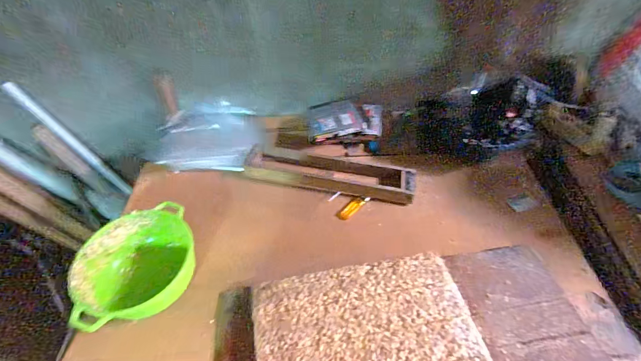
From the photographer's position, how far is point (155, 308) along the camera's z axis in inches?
23.39

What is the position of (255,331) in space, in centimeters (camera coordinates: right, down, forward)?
(-11.2, 26.2, 55.5)

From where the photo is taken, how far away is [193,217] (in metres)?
0.78

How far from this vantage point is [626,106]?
2.484ft

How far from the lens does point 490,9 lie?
75.5cm

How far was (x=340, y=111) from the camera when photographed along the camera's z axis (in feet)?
3.12

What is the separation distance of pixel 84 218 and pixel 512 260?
1.53 m

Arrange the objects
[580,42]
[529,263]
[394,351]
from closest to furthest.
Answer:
[394,351] → [529,263] → [580,42]

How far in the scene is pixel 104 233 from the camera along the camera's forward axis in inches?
25.06

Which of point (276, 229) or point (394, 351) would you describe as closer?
point (394, 351)

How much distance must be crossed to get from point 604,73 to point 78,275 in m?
1.21

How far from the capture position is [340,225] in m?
0.76

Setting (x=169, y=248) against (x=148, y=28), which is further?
(x=148, y=28)

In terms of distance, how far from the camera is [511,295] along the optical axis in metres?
0.61

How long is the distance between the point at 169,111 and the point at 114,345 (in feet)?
2.19

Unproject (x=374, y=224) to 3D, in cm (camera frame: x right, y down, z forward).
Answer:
(12.5, 10.4, 74.4)

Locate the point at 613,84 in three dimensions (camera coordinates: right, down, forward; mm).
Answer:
(698, -228, 761)

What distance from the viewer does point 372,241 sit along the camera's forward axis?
2.380 feet

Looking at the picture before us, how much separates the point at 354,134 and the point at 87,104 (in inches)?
34.35

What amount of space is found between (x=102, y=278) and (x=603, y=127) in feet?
3.78

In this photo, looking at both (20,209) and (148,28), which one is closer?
(148,28)

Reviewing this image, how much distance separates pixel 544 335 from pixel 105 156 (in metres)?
1.41

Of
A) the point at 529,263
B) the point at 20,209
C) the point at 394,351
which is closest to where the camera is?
the point at 394,351
